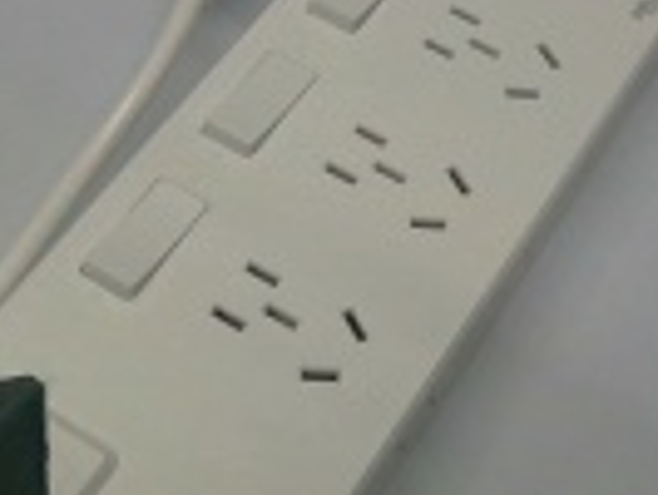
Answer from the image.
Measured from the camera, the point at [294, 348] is 223mm away.
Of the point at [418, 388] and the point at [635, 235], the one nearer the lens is the point at [418, 388].
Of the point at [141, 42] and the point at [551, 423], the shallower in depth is the point at [551, 423].
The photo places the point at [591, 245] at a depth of 266mm.
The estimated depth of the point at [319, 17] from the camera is 269mm.
